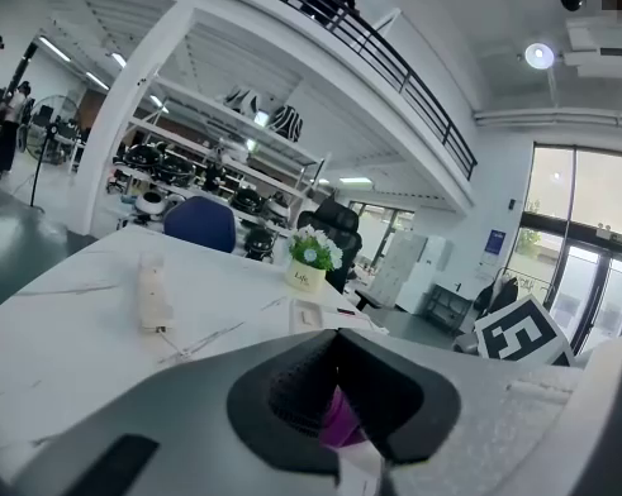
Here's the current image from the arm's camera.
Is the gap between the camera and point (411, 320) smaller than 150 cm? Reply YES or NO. NO
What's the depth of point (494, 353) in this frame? Close to 9.7 cm.
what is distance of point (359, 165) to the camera Point (359, 165) sits about 362.3 cm away.
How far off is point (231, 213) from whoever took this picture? Its depth is about 118.6 cm.
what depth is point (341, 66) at Point (341, 66) sits about 149.3 cm away.
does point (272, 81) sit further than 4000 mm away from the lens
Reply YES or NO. NO
